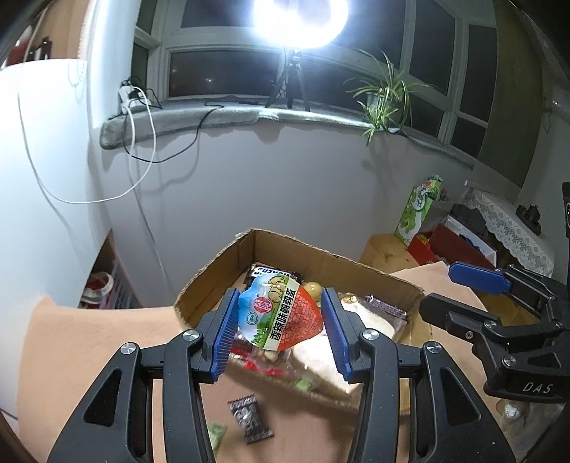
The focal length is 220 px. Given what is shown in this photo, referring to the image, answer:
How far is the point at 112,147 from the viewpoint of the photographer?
1.316 feet

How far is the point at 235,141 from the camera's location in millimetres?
513

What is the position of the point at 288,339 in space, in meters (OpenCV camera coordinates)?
(0.004, 0.052, 0.103)

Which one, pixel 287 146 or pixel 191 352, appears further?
pixel 287 146

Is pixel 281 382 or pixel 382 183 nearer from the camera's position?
pixel 281 382

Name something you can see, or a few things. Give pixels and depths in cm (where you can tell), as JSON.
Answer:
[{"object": "green wrapper", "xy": [216, 435]}, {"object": "small dark wrapped sweet", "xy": [249, 419], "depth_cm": 15.2}, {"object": "quail egg packet", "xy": [281, 317], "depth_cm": 10.4}]

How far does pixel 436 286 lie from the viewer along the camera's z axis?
0.32 metres

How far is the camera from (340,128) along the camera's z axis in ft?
1.82

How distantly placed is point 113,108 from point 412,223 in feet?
3.87

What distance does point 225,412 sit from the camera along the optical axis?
159mm

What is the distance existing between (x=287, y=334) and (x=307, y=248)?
7.37 inches

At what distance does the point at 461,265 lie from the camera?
133 millimetres

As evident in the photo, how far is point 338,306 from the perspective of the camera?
9.7 centimetres

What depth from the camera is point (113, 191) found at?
1.578 feet

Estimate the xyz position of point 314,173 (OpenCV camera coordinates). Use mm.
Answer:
(98, -186, 625)

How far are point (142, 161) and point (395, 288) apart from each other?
0.61 m

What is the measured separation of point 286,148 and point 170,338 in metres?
0.52

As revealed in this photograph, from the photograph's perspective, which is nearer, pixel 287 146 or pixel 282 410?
pixel 282 410
